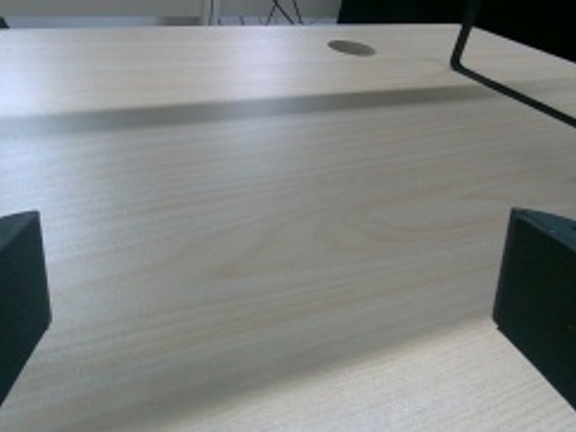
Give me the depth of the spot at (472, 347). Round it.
The spot at (472, 347) sits 0.25 m from the camera.

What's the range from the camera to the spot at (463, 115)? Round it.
The z-distance from the camera to the spot at (463, 115) is 0.51 m.

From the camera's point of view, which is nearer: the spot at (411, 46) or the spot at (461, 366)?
Comparing the spot at (411, 46) and the spot at (461, 366), the smaller distance from the camera belongs to the spot at (461, 366).

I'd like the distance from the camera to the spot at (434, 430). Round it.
Looking through the camera, the spot at (434, 430) is about 0.21 m away.

